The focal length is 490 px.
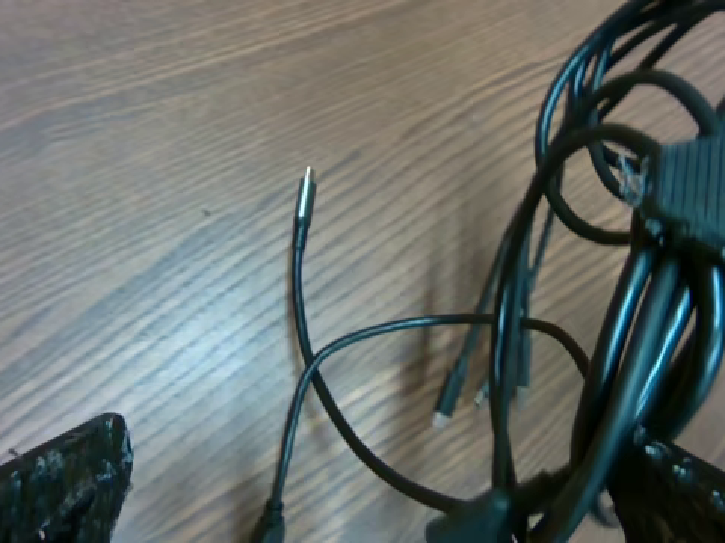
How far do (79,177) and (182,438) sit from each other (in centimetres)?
15.0

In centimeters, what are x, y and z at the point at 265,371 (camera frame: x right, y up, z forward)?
(-5.1, -5.2, 25.7)

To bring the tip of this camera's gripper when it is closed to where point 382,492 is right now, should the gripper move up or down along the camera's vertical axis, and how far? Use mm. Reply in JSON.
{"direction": "down", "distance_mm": 80}

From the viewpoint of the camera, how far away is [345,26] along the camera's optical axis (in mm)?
340

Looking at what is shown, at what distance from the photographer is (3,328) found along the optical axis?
0.778ft

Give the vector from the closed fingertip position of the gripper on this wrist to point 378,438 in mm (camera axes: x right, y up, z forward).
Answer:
(7, -55, 164)

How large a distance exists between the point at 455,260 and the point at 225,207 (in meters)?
0.140

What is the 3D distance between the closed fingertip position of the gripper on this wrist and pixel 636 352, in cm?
5.3

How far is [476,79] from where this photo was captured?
13.87 inches

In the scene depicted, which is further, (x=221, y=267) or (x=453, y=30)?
(x=453, y=30)

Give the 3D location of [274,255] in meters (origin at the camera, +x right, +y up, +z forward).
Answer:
(-0.049, 0.009, 0.278)

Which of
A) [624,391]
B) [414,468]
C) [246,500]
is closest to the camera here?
[624,391]

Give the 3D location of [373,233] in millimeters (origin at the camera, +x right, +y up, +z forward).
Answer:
(7, 23, 296)

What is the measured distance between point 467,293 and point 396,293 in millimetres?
45

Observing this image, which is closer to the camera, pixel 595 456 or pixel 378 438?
pixel 595 456

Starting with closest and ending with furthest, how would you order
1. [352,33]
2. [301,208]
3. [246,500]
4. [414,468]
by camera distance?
[246,500]
[414,468]
[301,208]
[352,33]

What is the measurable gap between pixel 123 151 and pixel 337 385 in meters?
0.176

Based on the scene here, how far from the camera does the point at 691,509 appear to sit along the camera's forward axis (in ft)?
0.233

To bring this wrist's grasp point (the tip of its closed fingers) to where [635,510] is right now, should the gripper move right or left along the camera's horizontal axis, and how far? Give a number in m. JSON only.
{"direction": "right", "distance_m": 0.047}

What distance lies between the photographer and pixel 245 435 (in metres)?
0.246

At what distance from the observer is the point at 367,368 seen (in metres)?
0.269

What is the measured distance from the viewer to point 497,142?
1.111 ft

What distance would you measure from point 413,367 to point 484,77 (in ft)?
0.719

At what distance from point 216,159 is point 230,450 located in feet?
0.529

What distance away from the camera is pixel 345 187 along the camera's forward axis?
301 mm

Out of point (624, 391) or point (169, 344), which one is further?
point (169, 344)

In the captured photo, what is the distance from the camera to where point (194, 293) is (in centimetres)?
26.2
